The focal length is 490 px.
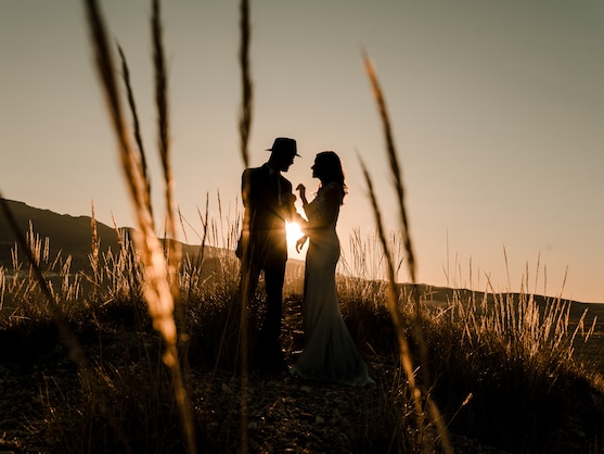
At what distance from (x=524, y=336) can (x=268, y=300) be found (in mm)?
2492

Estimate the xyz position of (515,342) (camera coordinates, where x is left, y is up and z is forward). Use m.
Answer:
(-2.02, -1.09, 4.64)

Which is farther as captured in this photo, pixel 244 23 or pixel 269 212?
pixel 269 212

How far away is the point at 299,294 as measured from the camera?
25.3 ft

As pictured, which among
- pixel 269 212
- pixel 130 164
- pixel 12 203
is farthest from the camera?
pixel 12 203

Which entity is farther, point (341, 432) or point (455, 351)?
point (455, 351)

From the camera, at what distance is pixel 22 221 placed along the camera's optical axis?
33.4 m

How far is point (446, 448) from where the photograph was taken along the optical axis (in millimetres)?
854

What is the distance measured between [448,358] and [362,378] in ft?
2.59

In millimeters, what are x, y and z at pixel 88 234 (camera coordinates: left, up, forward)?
(14886, -496, 33469)

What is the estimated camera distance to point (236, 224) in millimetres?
5040

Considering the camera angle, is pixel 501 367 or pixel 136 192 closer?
pixel 136 192

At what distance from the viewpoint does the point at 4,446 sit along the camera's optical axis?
227 cm

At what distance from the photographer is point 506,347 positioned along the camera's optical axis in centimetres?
470

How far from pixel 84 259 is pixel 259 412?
2345 cm

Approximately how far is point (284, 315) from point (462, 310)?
7.53ft

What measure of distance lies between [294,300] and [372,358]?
2358mm

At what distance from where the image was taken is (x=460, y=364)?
4.44 meters

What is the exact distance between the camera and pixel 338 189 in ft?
15.4

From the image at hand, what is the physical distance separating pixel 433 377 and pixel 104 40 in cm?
423

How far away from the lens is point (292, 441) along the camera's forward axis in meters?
2.69

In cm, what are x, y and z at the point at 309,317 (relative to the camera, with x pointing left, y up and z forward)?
(-7, -88, 470)

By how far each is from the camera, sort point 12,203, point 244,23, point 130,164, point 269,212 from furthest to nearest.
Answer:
point 12,203
point 269,212
point 244,23
point 130,164
